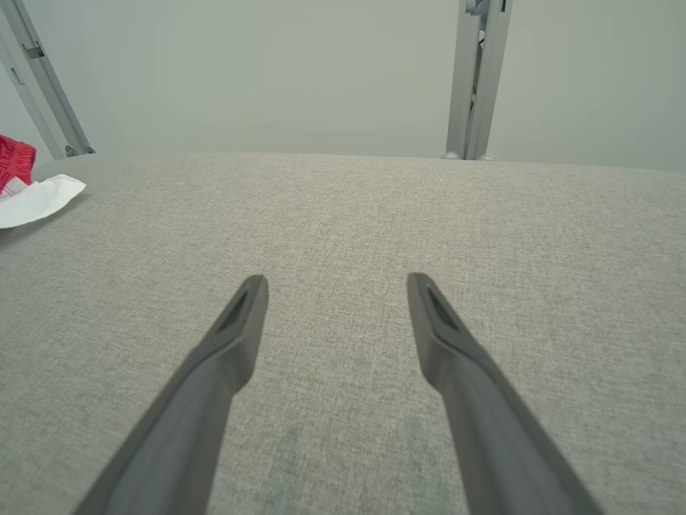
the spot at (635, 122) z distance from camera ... 56.7 cm
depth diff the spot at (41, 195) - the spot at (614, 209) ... 5.5 cm
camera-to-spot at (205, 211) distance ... 28.1 cm
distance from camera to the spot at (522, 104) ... 60.2 cm
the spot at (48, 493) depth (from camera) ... 12.7 cm
